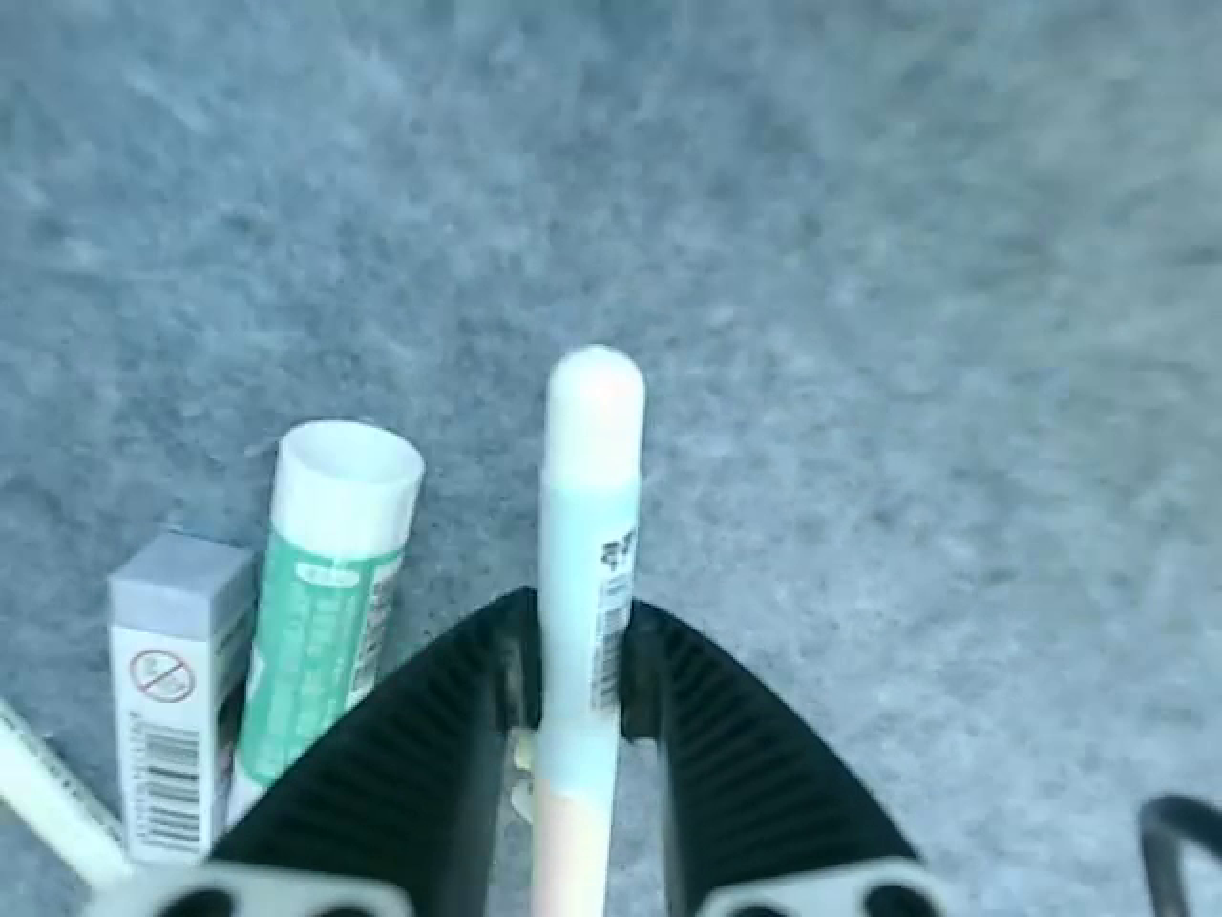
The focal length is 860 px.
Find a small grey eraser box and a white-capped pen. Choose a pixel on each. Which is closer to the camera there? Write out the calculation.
Small grey eraser box: at (172, 669), depth: about 13.5 cm
White-capped pen: at (590, 469), depth: about 10.9 cm
Comparison: 10.9 < 13.5
Answer: white-capped pen
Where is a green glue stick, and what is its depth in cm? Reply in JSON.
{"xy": [329, 583], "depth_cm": 12.4}
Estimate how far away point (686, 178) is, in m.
0.116
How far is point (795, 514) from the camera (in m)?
0.138
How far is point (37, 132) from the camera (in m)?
0.115
